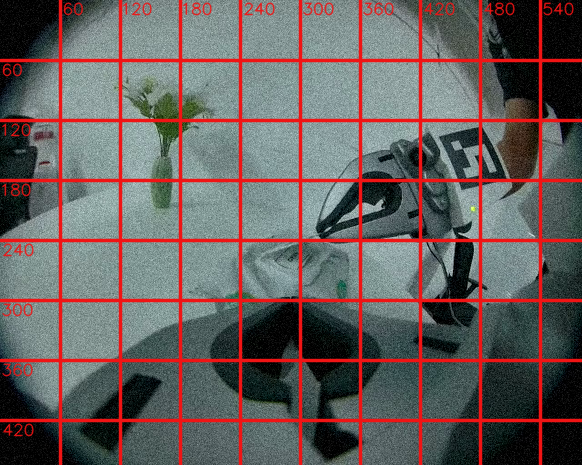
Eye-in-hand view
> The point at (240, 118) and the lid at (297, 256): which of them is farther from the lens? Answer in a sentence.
Of the point at (240, 118) and the lid at (297, 256), the camera is farther from the point at (240, 118).
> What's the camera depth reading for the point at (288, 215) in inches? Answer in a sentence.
Looking through the camera, the point at (288, 215) is about 19.5 in away.
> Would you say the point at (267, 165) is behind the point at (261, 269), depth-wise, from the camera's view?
yep
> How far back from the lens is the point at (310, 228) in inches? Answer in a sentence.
Looking through the camera, the point at (310, 228) is about 17.2 in away.
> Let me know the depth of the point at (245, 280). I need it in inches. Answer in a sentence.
Along the camera's viewing axis, the point at (245, 280) is 4.9 in out.
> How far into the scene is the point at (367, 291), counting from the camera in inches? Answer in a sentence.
As far as I can tell, the point at (367, 291) is 8.4 in from the camera.
